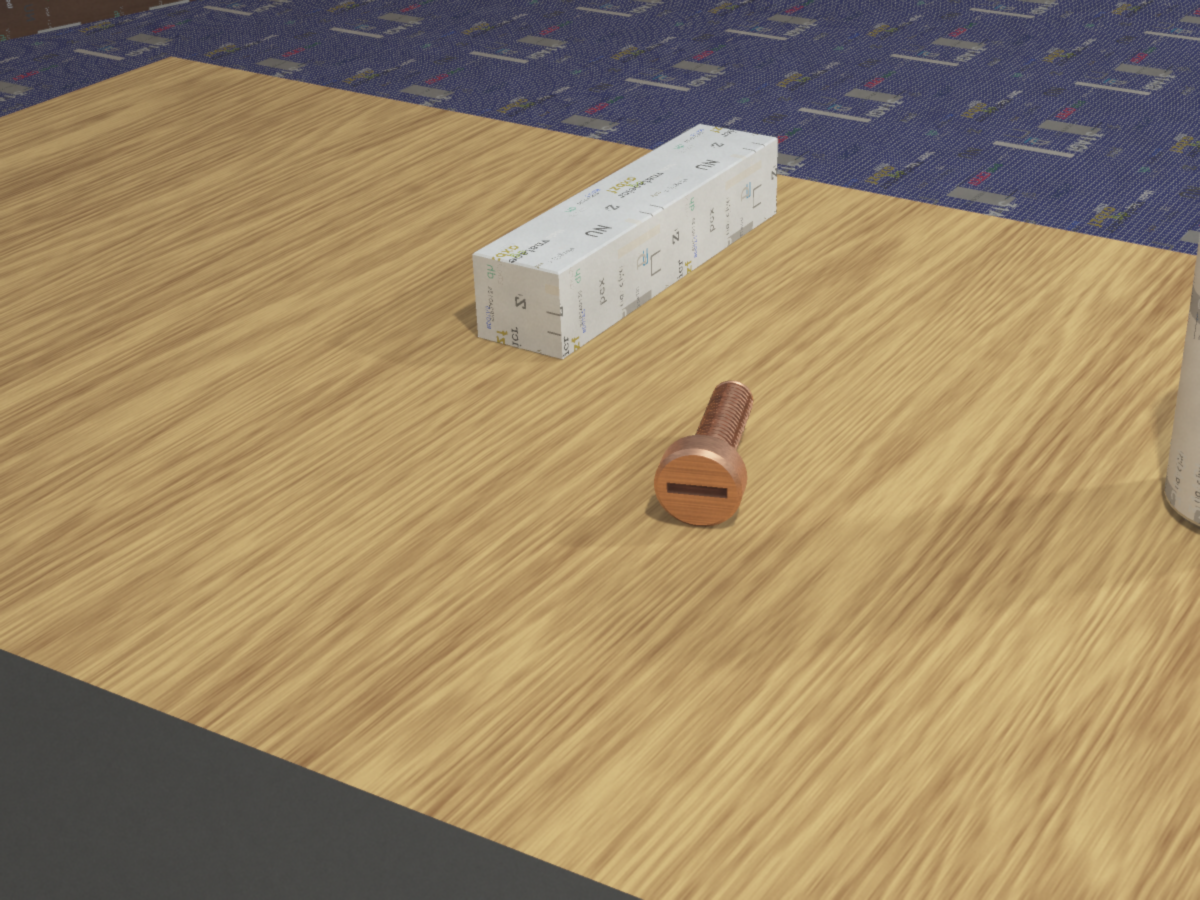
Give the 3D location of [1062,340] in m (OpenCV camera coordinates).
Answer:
(0.188, -0.045, 0.729)

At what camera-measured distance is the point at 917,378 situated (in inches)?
27.70

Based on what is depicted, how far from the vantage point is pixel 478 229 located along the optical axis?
855 millimetres

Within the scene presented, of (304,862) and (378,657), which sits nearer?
(304,862)

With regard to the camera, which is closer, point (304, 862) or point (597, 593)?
point (304, 862)

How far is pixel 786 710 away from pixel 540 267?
256 mm

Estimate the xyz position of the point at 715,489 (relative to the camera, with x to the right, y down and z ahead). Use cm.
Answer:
(3.9, 1.3, 60.7)

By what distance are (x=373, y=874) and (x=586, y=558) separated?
172mm

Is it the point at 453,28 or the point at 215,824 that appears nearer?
the point at 215,824

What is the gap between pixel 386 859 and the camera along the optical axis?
45.3 centimetres

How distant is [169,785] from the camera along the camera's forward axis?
48.2cm

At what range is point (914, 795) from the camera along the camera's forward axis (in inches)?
19.15

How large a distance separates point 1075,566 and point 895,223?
29.9 centimetres

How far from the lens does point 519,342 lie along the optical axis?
73.6 cm

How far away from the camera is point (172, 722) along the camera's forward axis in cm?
50.6

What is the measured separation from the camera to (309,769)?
1.596 ft

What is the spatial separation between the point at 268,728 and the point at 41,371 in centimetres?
27.5
